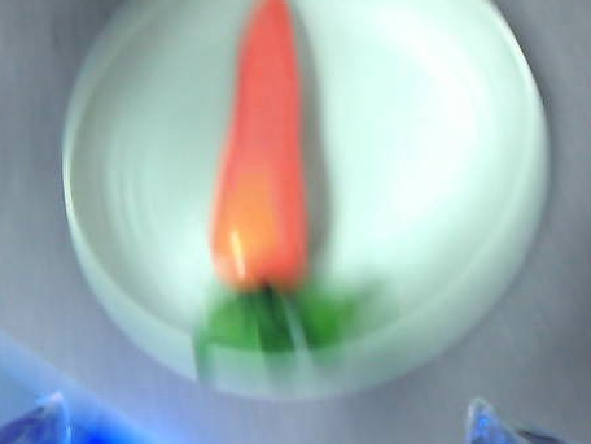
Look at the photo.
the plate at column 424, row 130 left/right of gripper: right
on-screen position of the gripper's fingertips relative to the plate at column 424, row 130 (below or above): below
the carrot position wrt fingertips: left by 4 millimetres / up by 16 millimetres / forward by 102 millimetres
